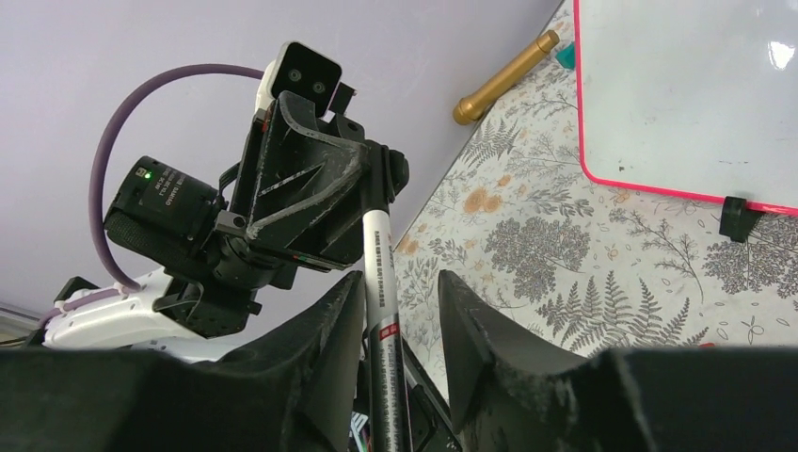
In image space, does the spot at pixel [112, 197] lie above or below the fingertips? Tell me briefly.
The spot at pixel [112, 197] appears above the fingertips in the shot.
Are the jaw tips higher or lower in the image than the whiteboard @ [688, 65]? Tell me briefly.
The jaw tips are lower in the image.
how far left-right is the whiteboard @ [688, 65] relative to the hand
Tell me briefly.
Maybe 22.8 centimetres to the right.
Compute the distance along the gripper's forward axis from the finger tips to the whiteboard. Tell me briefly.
Approximately 22.5 centimetres.
